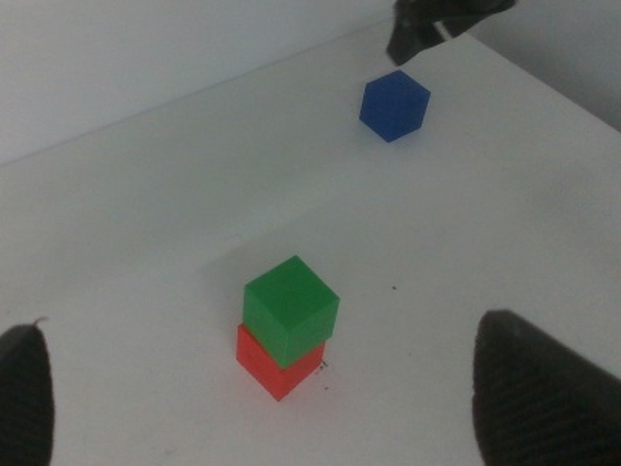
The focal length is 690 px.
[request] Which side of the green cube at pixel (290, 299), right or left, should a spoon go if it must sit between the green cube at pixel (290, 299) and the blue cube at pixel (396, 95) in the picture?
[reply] right
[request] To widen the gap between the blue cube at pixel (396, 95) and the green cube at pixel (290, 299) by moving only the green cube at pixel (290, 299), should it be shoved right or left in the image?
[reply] left
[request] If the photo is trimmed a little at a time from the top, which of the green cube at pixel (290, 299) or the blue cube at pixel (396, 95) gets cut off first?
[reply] the blue cube
